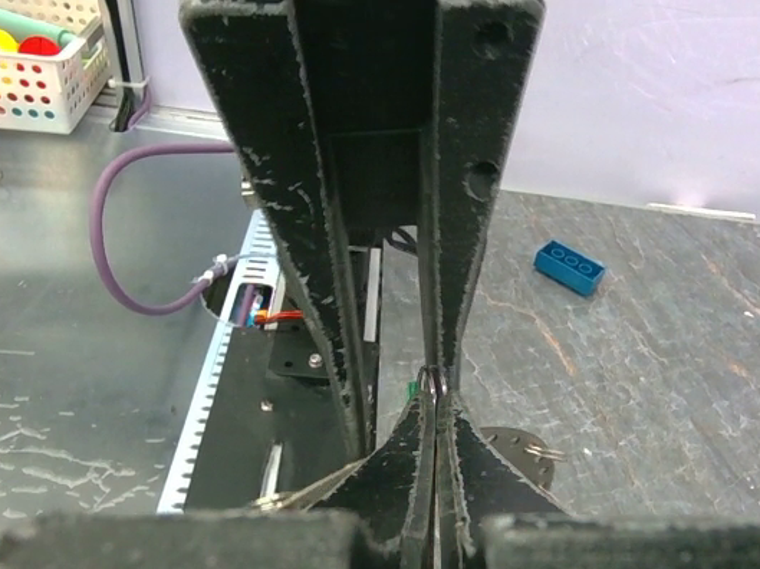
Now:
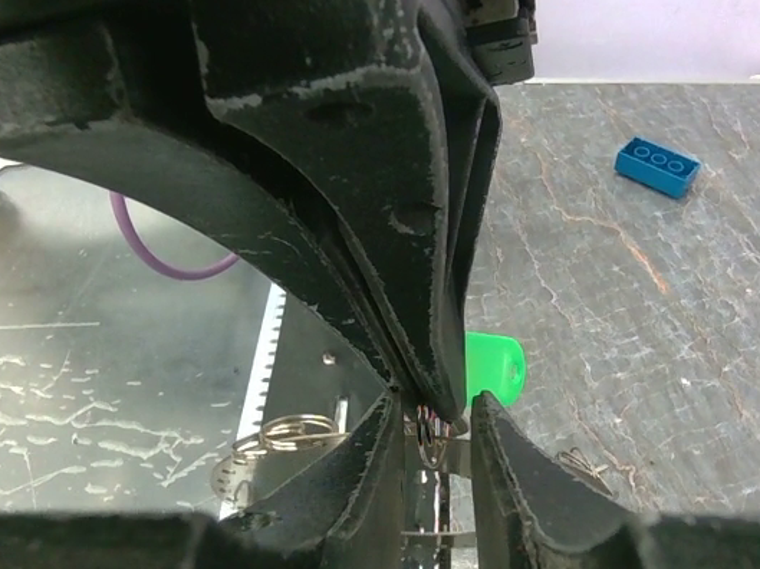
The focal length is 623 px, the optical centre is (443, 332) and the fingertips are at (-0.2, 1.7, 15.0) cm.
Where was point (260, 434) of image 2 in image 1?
[193, 471]
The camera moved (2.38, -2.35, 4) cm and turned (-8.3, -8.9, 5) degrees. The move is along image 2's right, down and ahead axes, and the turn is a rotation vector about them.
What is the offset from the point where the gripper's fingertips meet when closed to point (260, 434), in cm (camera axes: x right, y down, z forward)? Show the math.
In image 1: (193, 471)
Lens distortion: small
With the camera's turn undone = (193, 471) rotated by (8.3, 8.9, -5) degrees = (312, 390)
Disparity in x = 312 - 260 = 52 px
Pixels from centre = 312 - 443 = -131 px
Depth = (focal length * move right - pixels from centre * move ahead) / disparity = (623 * 2.38 - (-131) * 4) / 52 = (1482.74 - (-524)) / 52 = 2006.74 / 52 = 38.6 cm
Right of the camera = (x - centre x) * depth / focal length = (260 - 443) * 38.6 / 623 = -11.3 cm
Down from the camera = (y - centre y) * depth / focal length = (434 - 332) * 38.6 / 623 = 6.3 cm
From the fingertips = (right, down, depth) - fingertips = (-11.3, 6.3, 38.6) - (-0.2, 1.7, 15.0) = (-11.1, 4.6, 23.6) cm
Between the fingers? no
